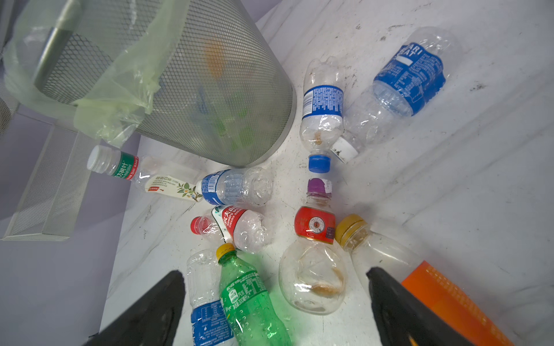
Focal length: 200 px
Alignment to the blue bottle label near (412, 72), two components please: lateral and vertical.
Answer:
15.1 cm right, 7.9 cm up
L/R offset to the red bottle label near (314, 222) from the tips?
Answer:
5.0 cm right
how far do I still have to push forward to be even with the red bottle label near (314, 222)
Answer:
11.4 cm
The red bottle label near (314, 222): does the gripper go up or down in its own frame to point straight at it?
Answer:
down
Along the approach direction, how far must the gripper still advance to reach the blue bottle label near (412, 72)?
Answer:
16.4 cm
